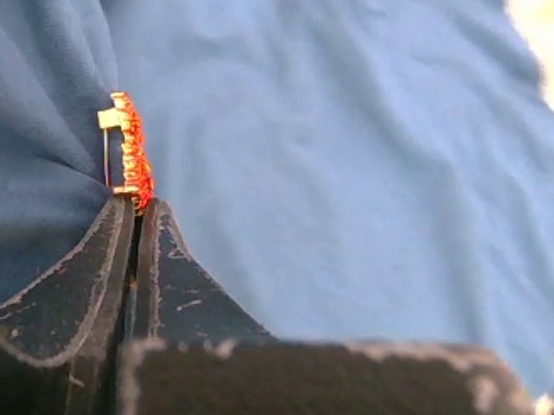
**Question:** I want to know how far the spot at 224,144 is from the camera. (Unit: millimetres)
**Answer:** It's roughly 269 millimetres from the lens.

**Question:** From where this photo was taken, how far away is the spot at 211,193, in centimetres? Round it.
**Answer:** Looks like 27 centimetres.

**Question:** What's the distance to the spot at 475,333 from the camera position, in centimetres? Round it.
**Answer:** Depth: 41 centimetres.

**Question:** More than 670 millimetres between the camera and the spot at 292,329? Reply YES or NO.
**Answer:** NO

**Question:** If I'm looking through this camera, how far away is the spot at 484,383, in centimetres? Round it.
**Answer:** Approximately 4 centimetres.

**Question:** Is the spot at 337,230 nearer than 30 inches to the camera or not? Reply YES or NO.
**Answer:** YES

